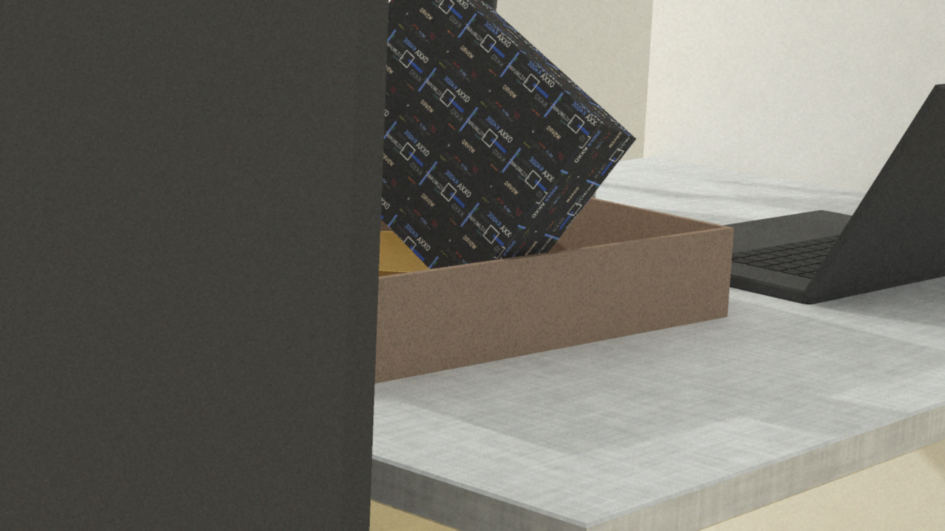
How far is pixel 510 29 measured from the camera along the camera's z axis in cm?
155.2

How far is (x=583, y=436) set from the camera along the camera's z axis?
1.301m

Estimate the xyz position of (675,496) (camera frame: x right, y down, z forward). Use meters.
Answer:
(0.121, 0.137, 1.193)

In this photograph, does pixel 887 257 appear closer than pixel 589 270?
No

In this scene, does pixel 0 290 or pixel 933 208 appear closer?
pixel 0 290

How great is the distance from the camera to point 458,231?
1500 mm

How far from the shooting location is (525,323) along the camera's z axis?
1.500m

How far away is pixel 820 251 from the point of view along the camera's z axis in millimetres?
1896

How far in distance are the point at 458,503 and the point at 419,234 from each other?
0.363 meters

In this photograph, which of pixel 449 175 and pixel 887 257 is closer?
pixel 449 175

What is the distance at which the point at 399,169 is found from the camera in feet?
5.042

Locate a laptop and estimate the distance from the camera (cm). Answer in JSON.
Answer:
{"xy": [873, 237], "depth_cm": 171.3}

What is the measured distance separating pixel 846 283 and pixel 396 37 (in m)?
0.467

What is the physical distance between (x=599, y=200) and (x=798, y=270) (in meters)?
0.199

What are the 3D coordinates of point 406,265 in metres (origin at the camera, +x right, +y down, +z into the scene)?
(-0.056, 0.000, 1.694)

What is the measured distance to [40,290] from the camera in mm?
1105

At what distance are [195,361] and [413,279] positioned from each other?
405mm

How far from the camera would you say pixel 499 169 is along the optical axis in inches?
58.62
